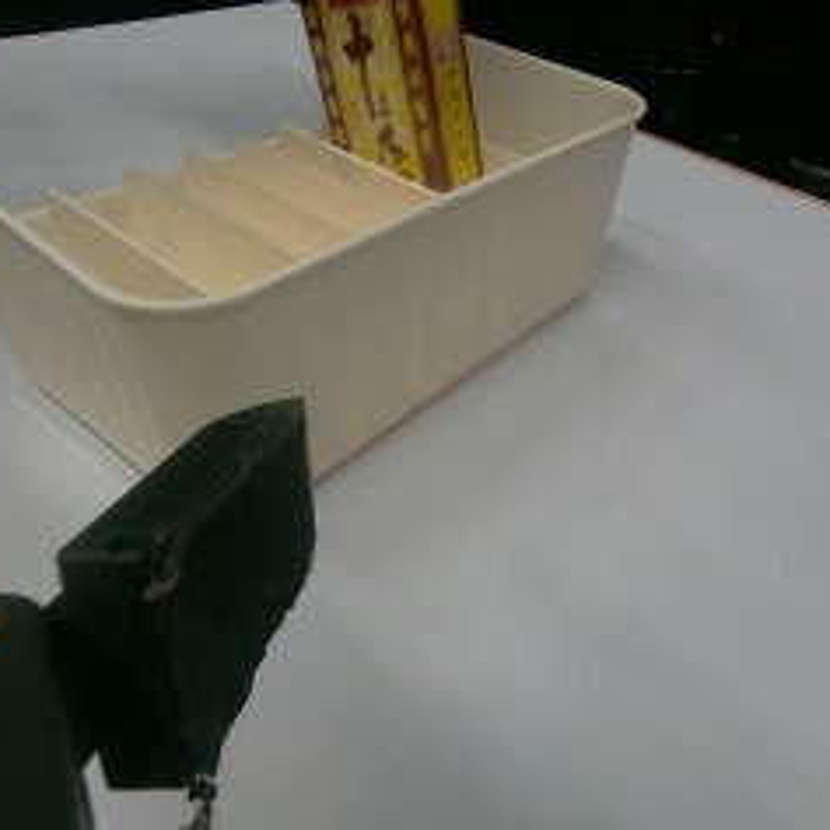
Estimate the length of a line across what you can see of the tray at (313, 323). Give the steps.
Actual size ≈ 22.8 cm
Opposite edges: (3, 336), (611, 213)
Size in the image = √((611 - 3)² + (336 - 213)²) = 620 px
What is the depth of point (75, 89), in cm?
49.1
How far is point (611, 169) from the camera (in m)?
0.31
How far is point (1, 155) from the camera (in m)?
0.41
